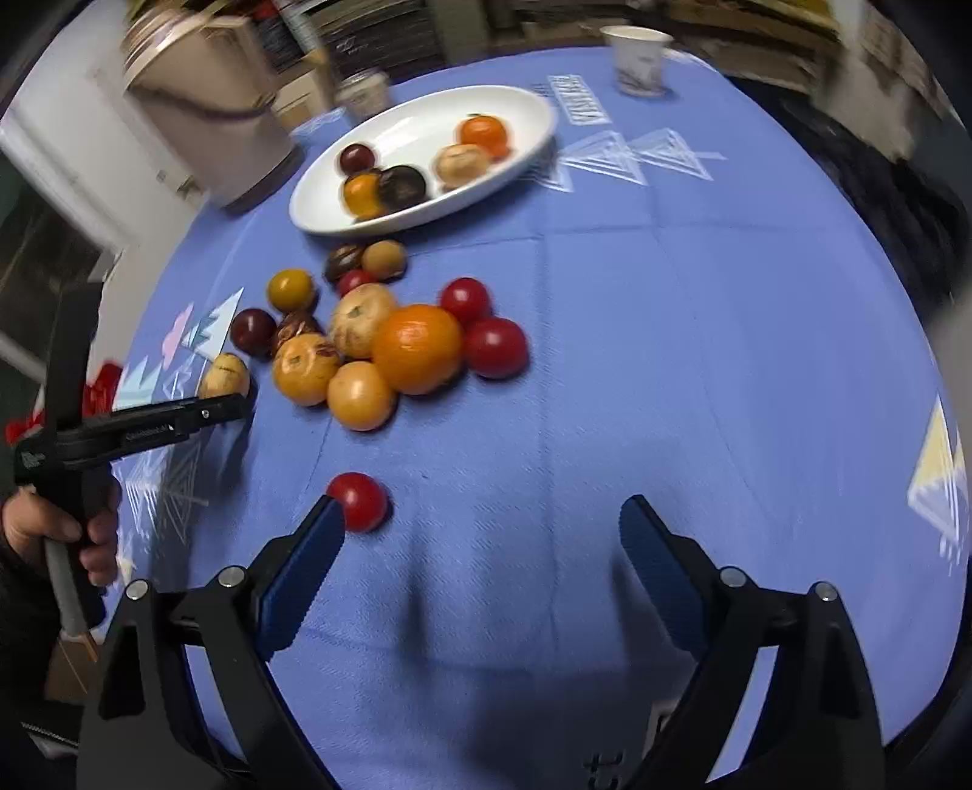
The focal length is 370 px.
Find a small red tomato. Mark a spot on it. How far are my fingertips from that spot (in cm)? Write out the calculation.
Where the fingertips would meet: pixel (482, 503), depth ≈ 12.9 cm
Small red tomato: pixel (359, 501), depth ≈ 16.7 cm
Ahead = object depth - fingertip depth = 16.7 - 12.9 = 3.8 cm
Right of the fingertips ≈ -5.8 cm
Down from the fingertips ≈ 1.2 cm
Straight-line distance = √(ahead² + right² + down²) = √(3.8² + (-5.8)² + 1.2²) = 7.0 cm
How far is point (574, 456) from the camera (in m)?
0.171
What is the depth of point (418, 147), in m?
0.318
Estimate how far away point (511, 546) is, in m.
0.163
